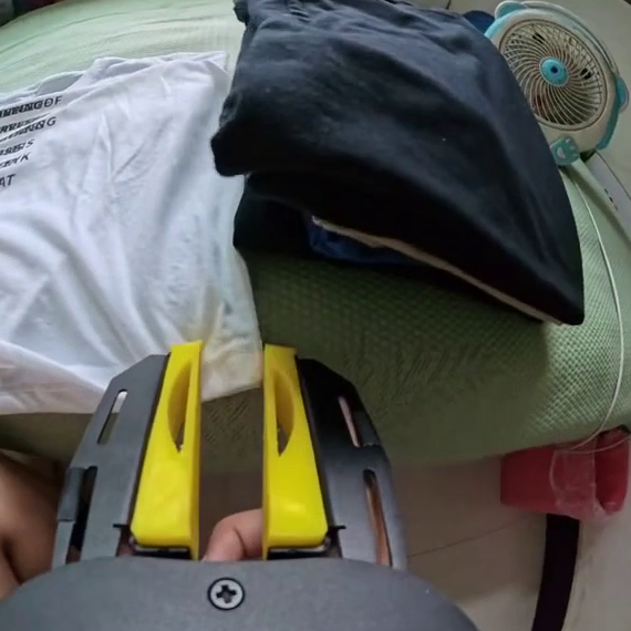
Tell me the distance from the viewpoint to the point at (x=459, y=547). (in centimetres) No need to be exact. 57
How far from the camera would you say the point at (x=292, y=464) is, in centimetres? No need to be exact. 7
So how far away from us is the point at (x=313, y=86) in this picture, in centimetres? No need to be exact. 9
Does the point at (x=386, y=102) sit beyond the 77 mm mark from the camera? yes
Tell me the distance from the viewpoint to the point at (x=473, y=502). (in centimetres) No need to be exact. 63
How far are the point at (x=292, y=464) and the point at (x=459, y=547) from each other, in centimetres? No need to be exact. 79
